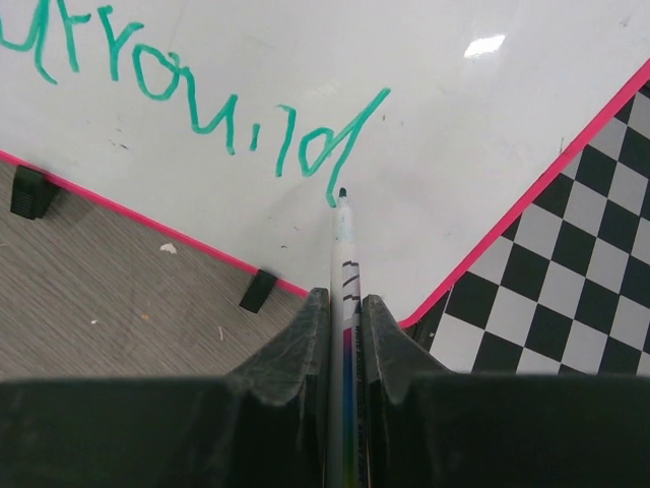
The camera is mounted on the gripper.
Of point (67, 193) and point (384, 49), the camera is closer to point (384, 49).
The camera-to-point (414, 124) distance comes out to 20.3 centimetres.
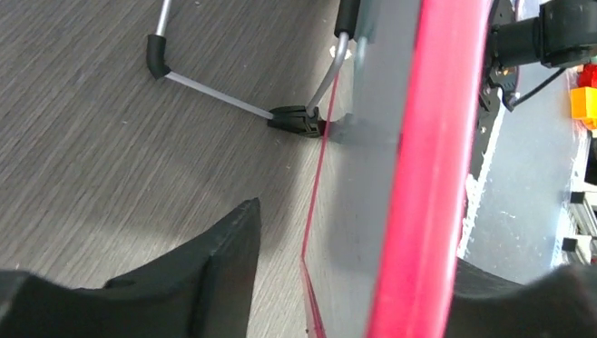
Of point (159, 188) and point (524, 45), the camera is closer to point (159, 188).
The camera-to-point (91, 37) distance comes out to 22.7 centimetres.
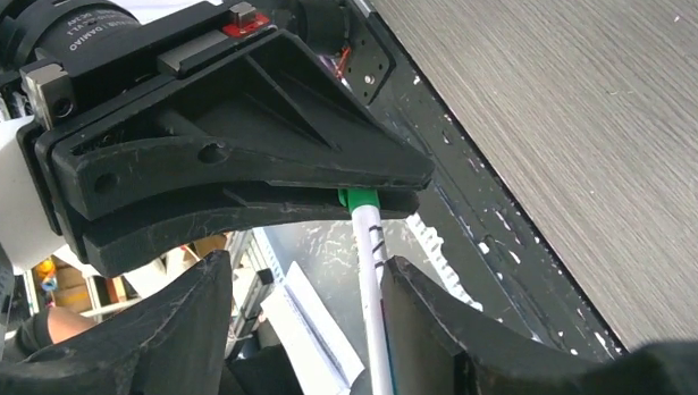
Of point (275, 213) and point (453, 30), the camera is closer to point (275, 213).
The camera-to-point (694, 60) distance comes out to 31.0 centimetres.
